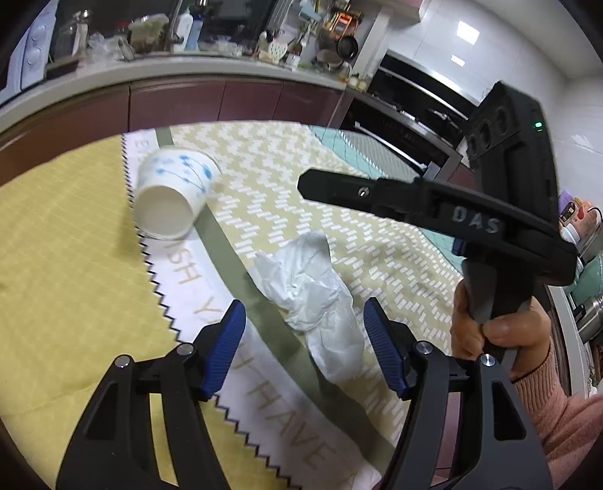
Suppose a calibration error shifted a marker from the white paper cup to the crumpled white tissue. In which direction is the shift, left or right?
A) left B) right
B)
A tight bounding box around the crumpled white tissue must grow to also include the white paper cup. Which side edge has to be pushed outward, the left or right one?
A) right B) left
B)
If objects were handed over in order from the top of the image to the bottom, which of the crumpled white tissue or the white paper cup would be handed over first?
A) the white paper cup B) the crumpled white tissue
A)
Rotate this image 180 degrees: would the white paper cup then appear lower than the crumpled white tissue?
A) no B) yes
B)
